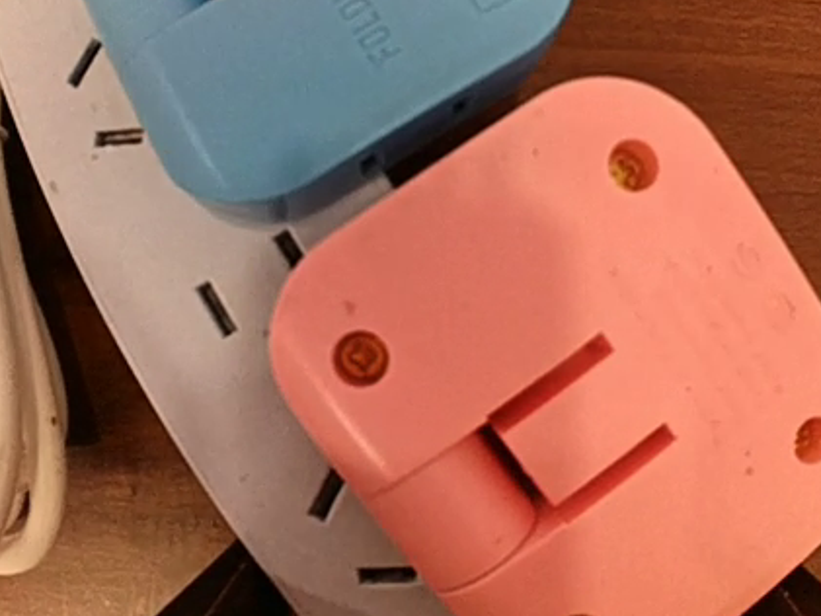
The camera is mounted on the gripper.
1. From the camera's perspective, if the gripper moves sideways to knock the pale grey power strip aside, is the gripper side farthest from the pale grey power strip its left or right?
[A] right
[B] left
[A] right
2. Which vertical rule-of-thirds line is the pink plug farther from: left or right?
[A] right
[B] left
[B] left
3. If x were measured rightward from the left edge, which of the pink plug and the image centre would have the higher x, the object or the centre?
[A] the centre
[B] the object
[B] the object
